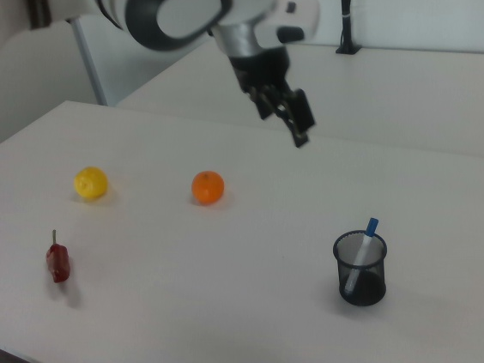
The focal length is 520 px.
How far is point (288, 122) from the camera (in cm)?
69.4
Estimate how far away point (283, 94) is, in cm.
66.7
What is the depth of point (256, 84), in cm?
65.7
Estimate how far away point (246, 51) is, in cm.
61.2
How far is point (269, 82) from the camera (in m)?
0.66
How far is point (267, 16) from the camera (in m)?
0.59
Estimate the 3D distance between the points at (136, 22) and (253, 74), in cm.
17.4
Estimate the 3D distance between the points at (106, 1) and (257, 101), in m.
0.28
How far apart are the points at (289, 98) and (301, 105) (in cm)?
2.0
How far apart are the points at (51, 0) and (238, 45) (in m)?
0.21
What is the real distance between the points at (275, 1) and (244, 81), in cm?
10.8
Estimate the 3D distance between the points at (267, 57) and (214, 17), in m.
0.10
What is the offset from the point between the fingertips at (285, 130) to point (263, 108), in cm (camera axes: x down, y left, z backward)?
-3.3, 3.3, -1.2
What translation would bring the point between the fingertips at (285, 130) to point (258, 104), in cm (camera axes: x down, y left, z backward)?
-3.8, 3.9, -0.3
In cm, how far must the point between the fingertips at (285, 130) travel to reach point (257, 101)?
5.8
